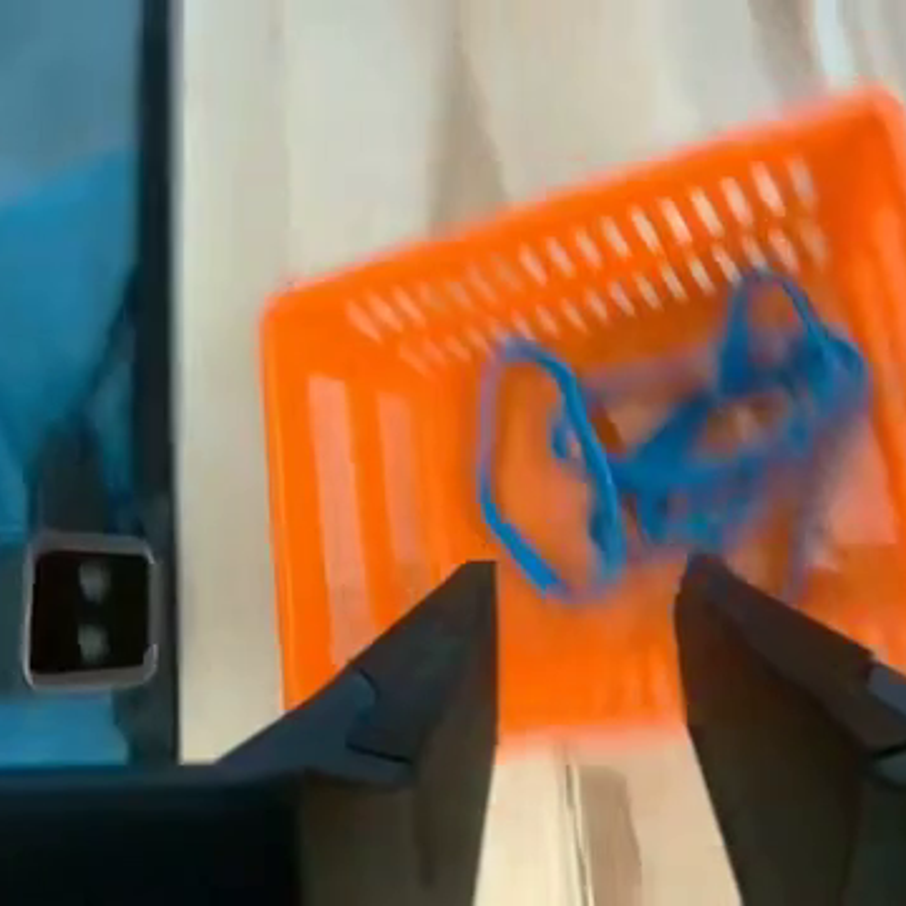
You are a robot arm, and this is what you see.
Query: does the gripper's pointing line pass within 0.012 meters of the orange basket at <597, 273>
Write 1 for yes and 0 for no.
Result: 0
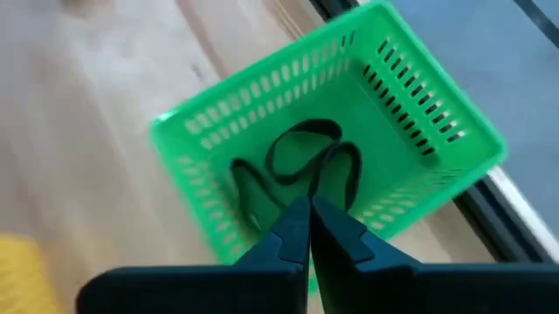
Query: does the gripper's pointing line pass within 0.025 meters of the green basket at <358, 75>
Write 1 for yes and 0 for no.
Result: 0
